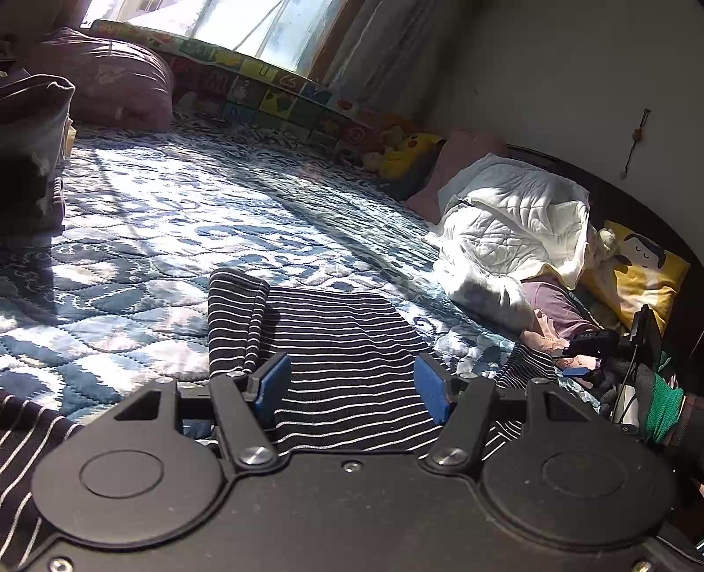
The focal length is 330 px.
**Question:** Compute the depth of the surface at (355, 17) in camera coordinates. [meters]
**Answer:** Around 1.39 metres.

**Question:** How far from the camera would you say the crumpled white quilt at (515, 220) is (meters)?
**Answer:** Around 0.97 metres.

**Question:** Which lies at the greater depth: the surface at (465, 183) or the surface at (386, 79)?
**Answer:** The surface at (386, 79).

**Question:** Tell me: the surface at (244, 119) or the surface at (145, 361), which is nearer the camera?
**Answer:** The surface at (145, 361).

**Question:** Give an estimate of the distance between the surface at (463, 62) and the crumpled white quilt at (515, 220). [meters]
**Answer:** Around 1.48 metres.

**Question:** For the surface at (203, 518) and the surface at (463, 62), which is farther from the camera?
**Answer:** The surface at (463, 62).

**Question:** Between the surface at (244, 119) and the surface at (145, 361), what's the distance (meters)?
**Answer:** Around 1.66 metres.

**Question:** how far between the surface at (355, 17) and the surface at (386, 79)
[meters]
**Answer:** Around 0.43 metres.

